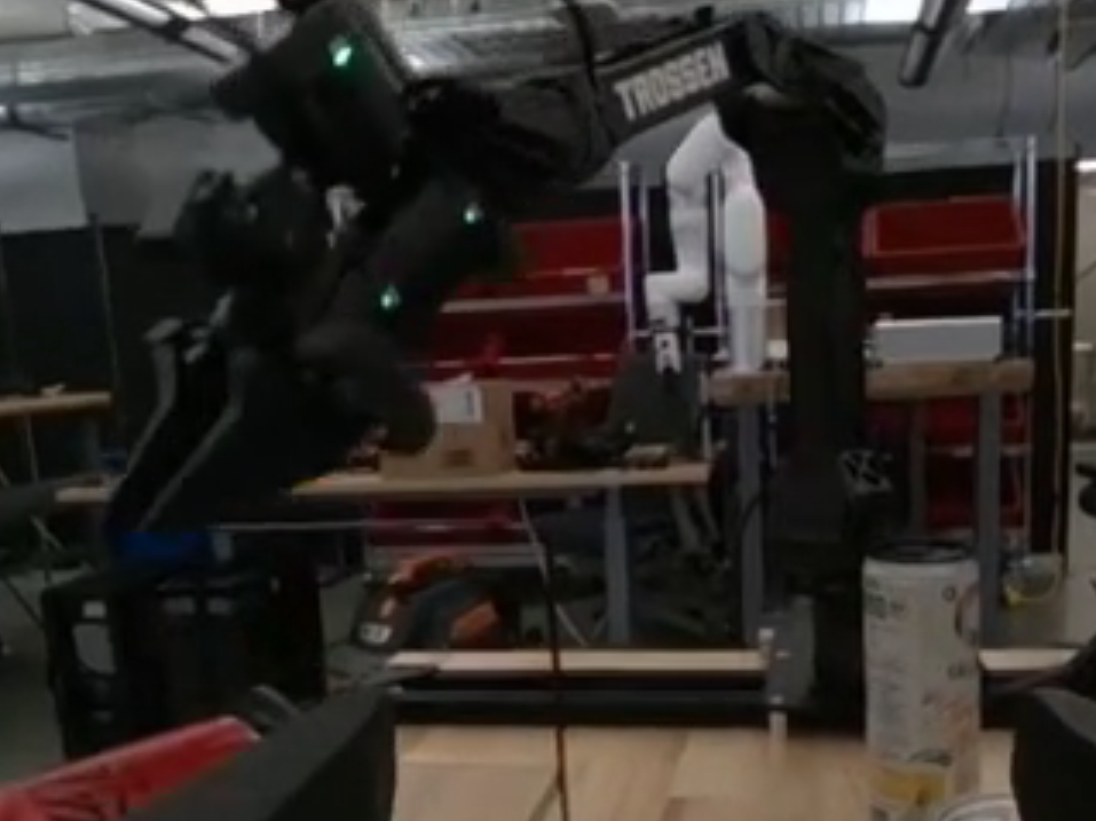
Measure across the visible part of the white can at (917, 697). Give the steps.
Physical size ≈ 5.3 cm
Edge pixels: (867, 697), (977, 697)
Size in the image = 977 - 867 = 110 px
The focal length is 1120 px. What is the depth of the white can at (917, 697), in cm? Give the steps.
Depth = focal length * physical size / size in the image = 1120 * 5.3 / 110 = 54.0 cm
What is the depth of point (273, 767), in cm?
8.5
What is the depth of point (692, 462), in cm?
280.3
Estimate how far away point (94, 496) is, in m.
3.095
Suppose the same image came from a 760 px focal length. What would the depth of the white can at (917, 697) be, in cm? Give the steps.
Depth = focal length * physical size / size in the image = 760 * 5.3 / 110 = 36.6 cm
